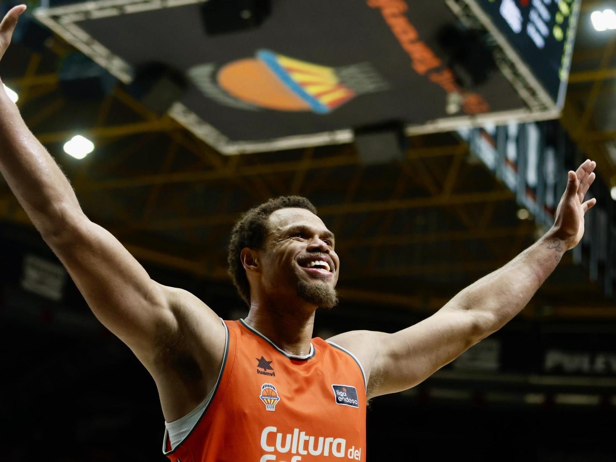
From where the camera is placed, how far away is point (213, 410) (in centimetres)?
265

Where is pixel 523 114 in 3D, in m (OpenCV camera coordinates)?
(1.95, -1.06, 7.71)

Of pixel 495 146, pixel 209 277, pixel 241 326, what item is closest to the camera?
pixel 241 326

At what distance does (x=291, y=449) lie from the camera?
2.69 meters

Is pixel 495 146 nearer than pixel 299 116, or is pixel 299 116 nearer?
pixel 299 116

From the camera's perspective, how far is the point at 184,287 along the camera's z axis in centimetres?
1784

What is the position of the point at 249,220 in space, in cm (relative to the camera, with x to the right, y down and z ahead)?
(-24, -4, 342)

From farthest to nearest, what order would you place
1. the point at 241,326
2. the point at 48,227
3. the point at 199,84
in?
1. the point at 199,84
2. the point at 241,326
3. the point at 48,227

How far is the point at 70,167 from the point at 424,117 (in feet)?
32.5

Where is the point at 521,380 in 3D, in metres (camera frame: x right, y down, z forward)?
(4.73, 3.31, 18.84)

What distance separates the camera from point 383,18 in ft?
22.4

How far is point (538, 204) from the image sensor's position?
1032 centimetres

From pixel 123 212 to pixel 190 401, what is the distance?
47.2 feet

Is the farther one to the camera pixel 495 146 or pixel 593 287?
pixel 593 287

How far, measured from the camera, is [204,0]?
21.7 feet

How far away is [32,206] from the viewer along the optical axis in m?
2.33

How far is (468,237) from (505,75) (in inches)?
424

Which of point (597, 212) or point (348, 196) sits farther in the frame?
point (348, 196)

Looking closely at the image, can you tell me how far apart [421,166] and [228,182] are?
4715 millimetres

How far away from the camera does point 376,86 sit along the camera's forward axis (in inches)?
316

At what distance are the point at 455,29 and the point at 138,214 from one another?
12.9m

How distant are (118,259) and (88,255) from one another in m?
0.10

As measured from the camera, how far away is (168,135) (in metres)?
16.5
